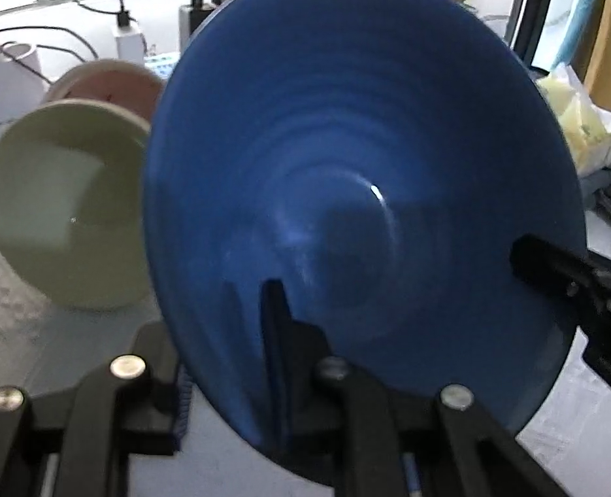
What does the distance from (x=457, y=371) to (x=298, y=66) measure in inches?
5.31

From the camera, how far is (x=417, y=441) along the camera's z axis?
7.7 cm

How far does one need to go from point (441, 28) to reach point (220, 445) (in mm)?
210

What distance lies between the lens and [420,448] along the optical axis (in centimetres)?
7.7

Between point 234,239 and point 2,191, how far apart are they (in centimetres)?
14.5

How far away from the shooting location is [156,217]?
0.08 meters

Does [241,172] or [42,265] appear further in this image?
[42,265]

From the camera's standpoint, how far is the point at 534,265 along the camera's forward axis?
0.14m

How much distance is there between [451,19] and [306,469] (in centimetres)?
15.5

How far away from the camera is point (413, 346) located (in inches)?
6.58

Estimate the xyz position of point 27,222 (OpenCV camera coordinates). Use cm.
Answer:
(-16.4, -1.1, 19.7)

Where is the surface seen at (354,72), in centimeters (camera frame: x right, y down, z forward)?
(2.2, -6.9, 14.9)

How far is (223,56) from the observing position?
10.2 centimetres

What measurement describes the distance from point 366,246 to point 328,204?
0.086 feet

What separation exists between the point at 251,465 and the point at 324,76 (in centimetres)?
17.9

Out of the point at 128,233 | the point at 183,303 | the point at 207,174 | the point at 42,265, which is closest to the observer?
the point at 183,303

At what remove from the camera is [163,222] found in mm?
82

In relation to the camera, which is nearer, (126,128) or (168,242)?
(168,242)

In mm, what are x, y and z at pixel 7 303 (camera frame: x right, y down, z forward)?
(-181, 42, 197)

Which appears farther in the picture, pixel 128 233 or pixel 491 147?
pixel 128 233

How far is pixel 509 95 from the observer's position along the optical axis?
0.483 feet

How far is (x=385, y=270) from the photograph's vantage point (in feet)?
0.60

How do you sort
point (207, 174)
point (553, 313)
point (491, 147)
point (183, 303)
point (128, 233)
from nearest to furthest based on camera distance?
1. point (183, 303)
2. point (207, 174)
3. point (553, 313)
4. point (491, 147)
5. point (128, 233)
